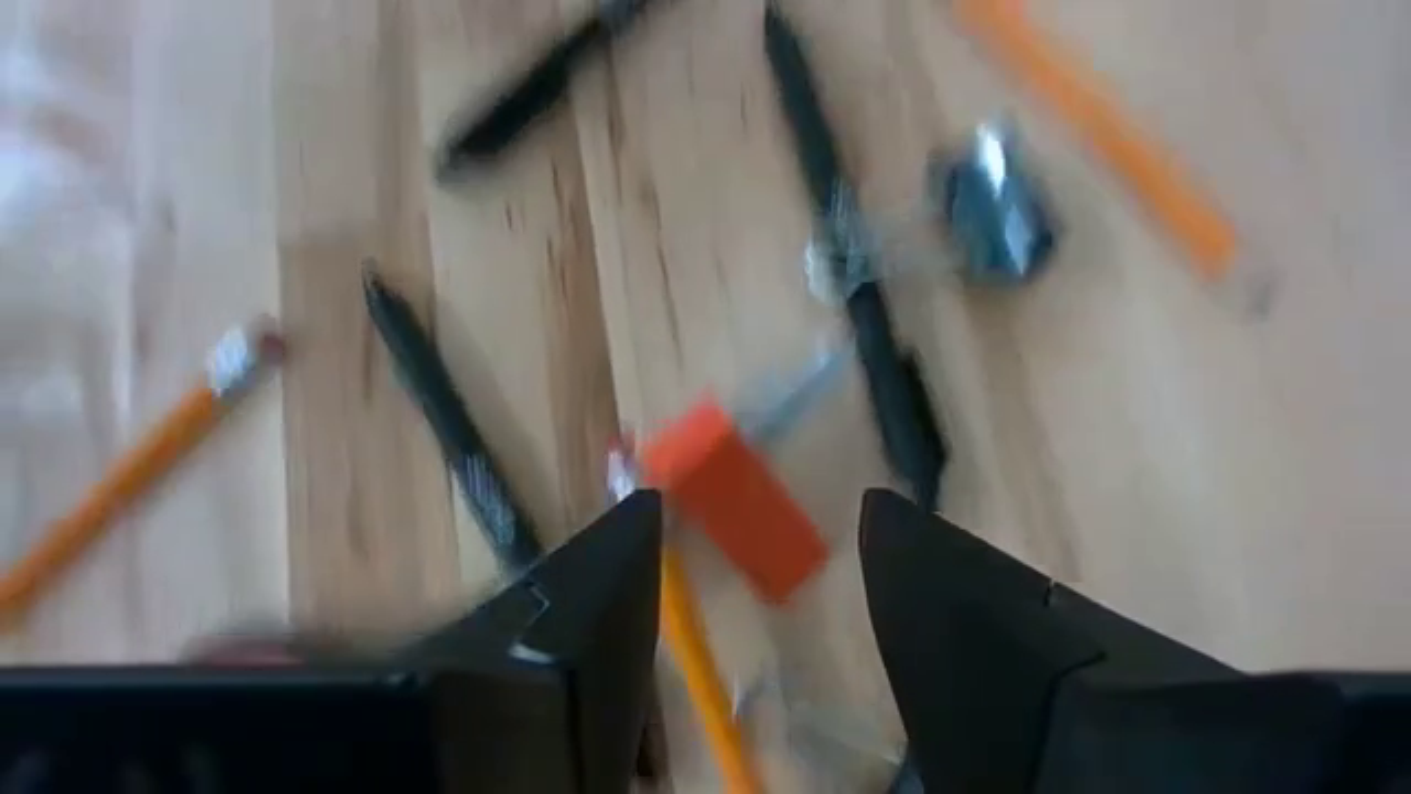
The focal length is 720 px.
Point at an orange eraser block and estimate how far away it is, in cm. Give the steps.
Pixel: (702, 464)
Opposite edges: (703, 530), (773, 476)
Size in the image = √((773 - 703)² + (530 - 476)²) = 88 px
Physical size ≈ 1.9 cm
Distance = focal length × physical size / size in the image = 720 × 1.9 / 88 = 15.5 cm
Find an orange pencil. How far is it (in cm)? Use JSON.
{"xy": [248, 349], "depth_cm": 18.5}
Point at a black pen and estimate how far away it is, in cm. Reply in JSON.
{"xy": [419, 362], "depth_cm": 17.8}
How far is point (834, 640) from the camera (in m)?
0.161
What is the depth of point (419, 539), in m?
0.175
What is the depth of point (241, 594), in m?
0.176
